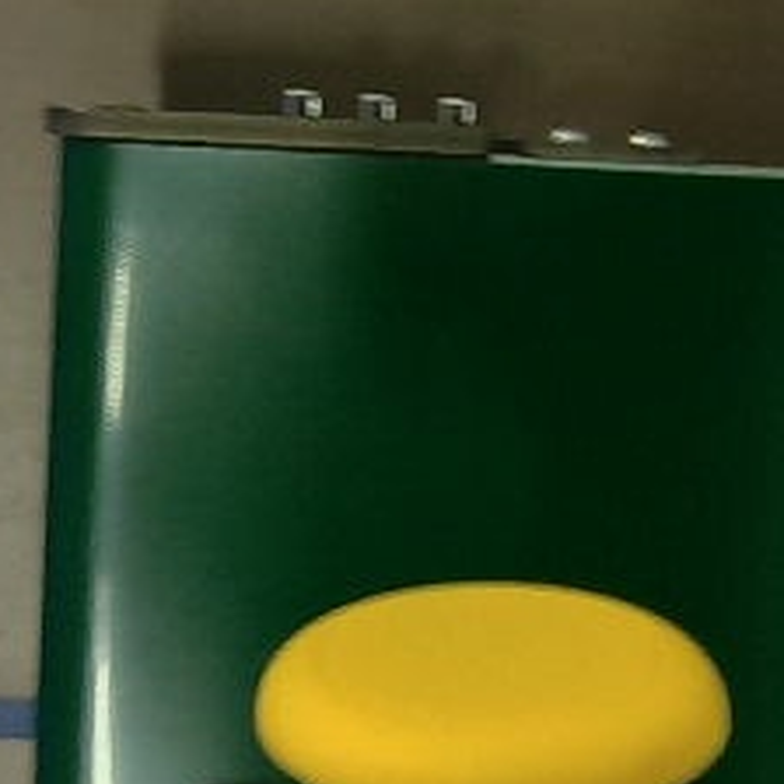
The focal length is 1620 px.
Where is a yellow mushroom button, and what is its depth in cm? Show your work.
Pixel: (491, 722)
Opposite edges: (256, 710), (727, 736)
Size in pixels = sqrt((727 - 256)^2 + (736 - 710)^2) = 472 px
Real size: about 4.3 cm
Depth = focal length * real size / size in pixels = 1620 * 4.3 / 472 = 14.8 cm
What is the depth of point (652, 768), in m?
0.139
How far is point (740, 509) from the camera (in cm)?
30.3
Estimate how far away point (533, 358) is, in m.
0.300
